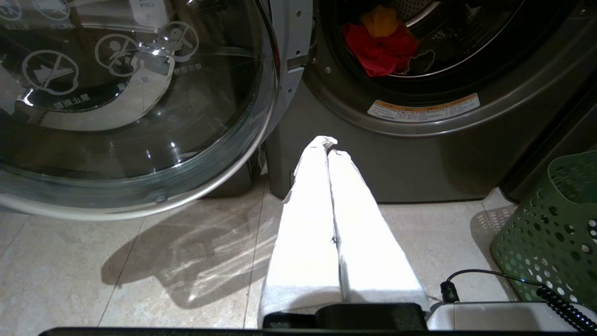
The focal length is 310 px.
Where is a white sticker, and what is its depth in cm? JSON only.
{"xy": [392, 112], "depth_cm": 66.4}
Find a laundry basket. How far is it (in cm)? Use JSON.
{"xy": [544, 245], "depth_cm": 60.3}
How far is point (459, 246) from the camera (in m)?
0.80
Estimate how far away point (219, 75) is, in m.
0.45
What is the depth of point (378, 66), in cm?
69.3
